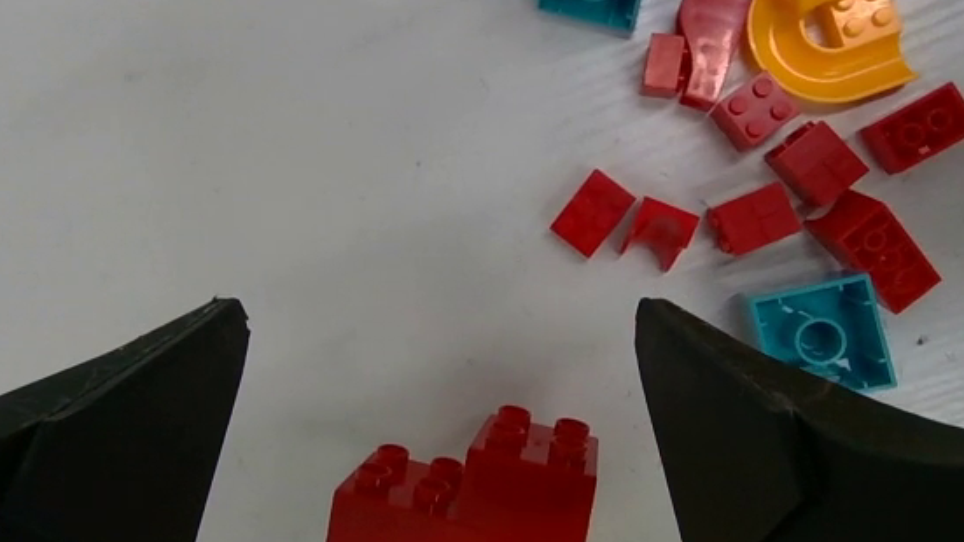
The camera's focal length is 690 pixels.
how far is the hand from the red block at (940, 119) at the finger tips
I need it in millimetres. Just the number.
=> 153
The gripper needs to line up with the red stepped brick at (859, 229); what side-to-side move does that take, in millimetres? Just the number. Count left as positive.
=> -116
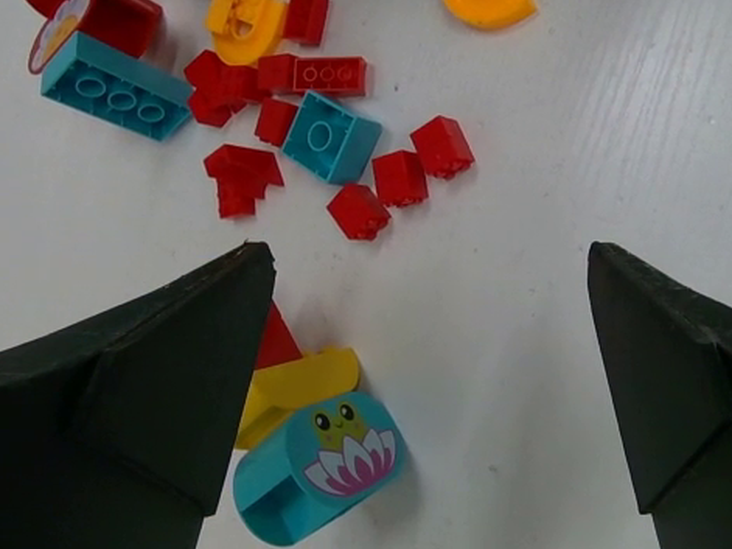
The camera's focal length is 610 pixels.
how far is the hand from the teal block at (90, 78) at the finger tips
I need it in millimetres. Just the number.
=> 231
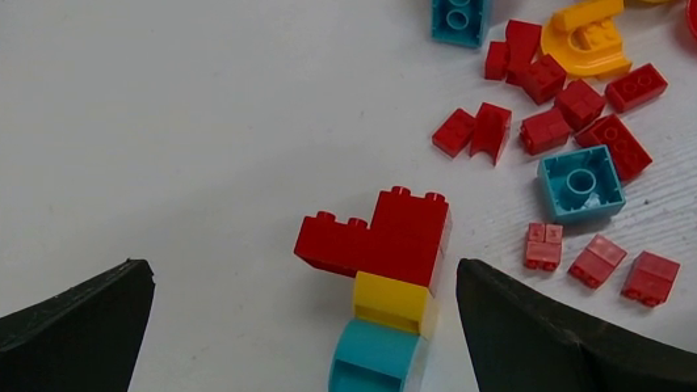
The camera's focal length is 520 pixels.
how far is the hand from the teal block at (378, 361) at the finger tips
I need it in millimetres. Just the number.
=> 81
